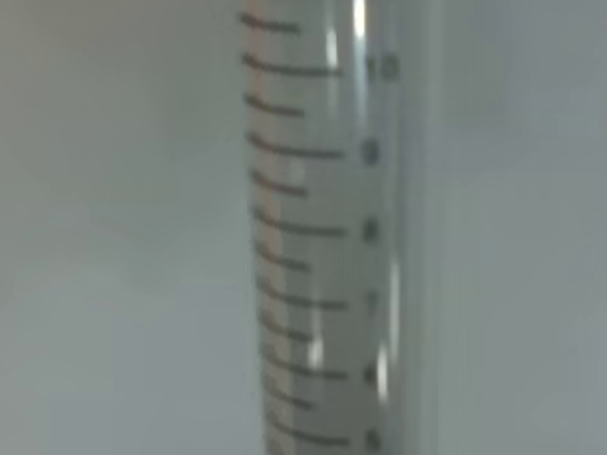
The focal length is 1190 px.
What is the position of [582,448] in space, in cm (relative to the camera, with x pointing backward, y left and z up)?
(-22.3, -5.2, -4.1)

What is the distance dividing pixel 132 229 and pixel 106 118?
0.067 feet

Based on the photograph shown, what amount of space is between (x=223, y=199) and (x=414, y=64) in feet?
0.136

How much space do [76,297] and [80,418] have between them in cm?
2.4

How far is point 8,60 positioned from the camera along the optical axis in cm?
21.3

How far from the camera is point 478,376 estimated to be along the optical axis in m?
0.221

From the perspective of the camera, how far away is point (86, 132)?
0.706ft

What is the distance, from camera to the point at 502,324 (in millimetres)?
220

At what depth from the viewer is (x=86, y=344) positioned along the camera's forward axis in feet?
0.729

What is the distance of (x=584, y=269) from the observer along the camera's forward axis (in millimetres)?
217

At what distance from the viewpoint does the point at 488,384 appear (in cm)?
22.2

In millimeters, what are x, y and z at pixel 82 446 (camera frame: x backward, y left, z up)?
(-226, 42, -42)

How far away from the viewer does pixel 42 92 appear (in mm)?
214

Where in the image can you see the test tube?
(337, 217)

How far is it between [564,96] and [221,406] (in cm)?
8.4
